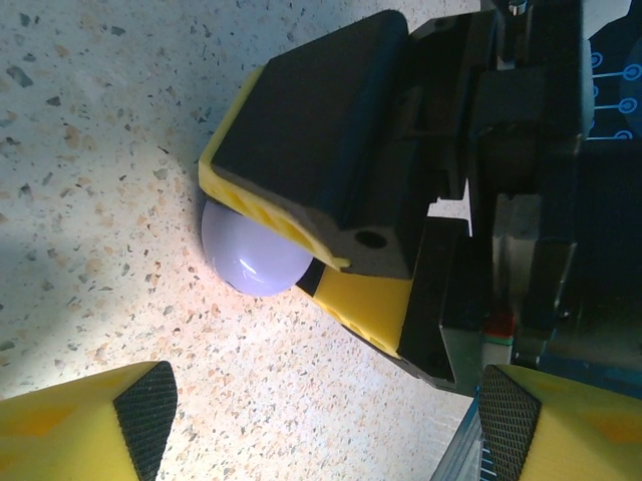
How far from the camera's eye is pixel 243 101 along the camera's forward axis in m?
0.10

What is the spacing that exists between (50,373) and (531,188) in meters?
0.12

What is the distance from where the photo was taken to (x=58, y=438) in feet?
0.20

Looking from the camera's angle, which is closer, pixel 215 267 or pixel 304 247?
pixel 304 247

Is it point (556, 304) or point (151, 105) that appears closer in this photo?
point (556, 304)

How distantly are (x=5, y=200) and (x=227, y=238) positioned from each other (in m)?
0.06

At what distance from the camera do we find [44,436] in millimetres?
61

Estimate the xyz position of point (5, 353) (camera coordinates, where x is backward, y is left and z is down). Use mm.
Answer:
(-90, 74, 27)

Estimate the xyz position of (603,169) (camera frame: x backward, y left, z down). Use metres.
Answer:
(-0.081, -0.060, -0.015)

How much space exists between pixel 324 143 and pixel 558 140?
0.133ft

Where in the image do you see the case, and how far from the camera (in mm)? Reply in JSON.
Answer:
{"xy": [251, 259], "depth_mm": 128}

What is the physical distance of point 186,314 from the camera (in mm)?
131

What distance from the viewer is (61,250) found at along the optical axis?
0.321 ft

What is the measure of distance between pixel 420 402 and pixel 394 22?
33.0cm

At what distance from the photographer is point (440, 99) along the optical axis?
83 mm

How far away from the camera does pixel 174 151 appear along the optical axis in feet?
0.40

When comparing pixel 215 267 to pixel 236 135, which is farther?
pixel 215 267

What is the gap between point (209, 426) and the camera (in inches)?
5.69
